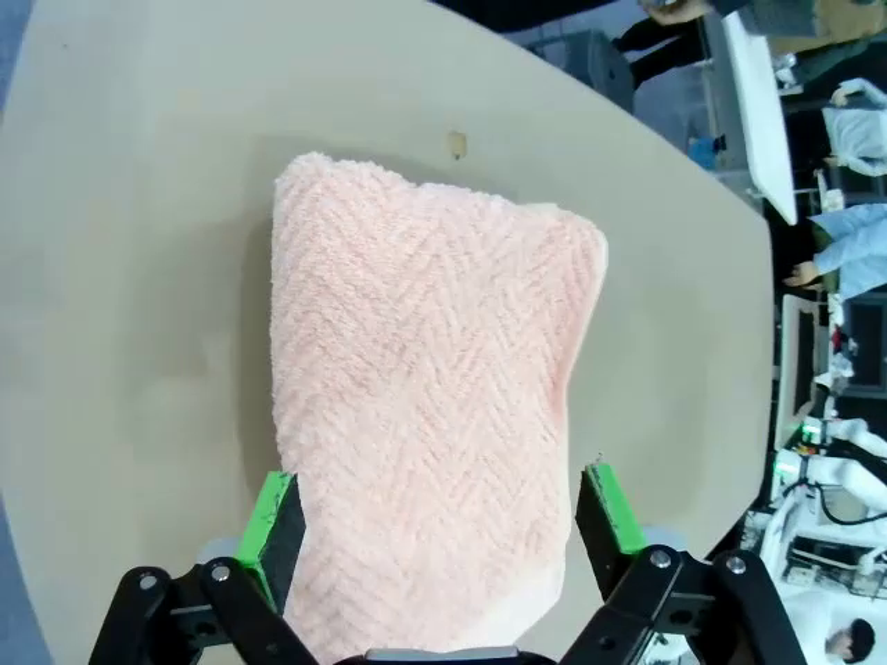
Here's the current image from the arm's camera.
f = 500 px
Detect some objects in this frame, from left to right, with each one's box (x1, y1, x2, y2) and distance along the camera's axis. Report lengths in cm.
- white table: [0, 0, 772, 664], 18.4 cm
- pink towel: [270, 154, 606, 664], 21.3 cm
- white table: [704, 12, 797, 224], 90.6 cm
- white table: [773, 295, 822, 450], 170.8 cm

